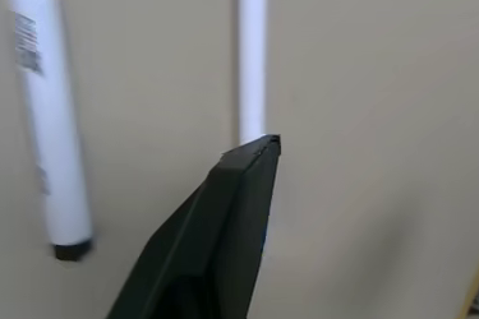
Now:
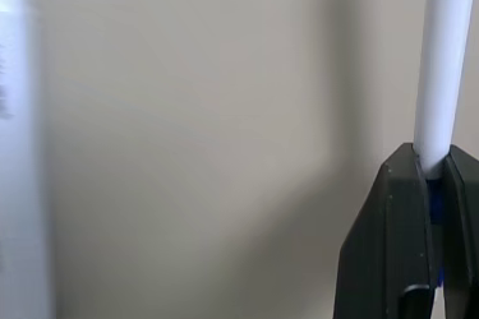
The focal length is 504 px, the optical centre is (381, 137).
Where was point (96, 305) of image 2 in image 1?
[121, 222]
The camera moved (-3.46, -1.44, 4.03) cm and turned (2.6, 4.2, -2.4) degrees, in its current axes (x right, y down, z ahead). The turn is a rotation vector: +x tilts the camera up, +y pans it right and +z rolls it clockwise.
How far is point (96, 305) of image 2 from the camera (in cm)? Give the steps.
Same point in image 1: (121, 222)
Lens distortion: small
Corrected for the turn = (121, 222) rotated by (-2.6, -4.2, 2.4) degrees = (66, 238)
Shift in y = 238 − 305 = -67 px
Pixels from centre = 238 − 137 = 101 px
Depth = (focal length × move down − pixels from centre × move ahead) / shift = (504 × (-1.44) − 101 × 4.03) / (-67) = (-725.76 − 407.03) / (-67) = -1132.79 / (-67) = 16.9 cm
